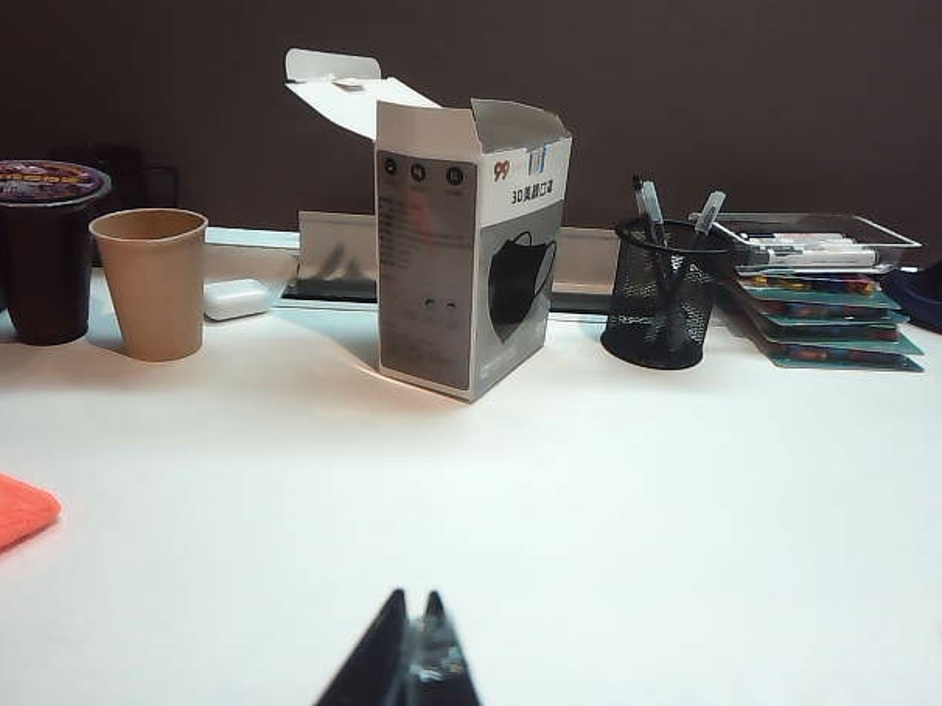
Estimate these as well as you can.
How far is the paper cup @ (151, 279) from the end of the gripper fingers, in cm? Digits only. -> 44.5
How far is the mask box @ (470, 240) from the end of the gripper fingers, in cm? Digits only. -> 35.8
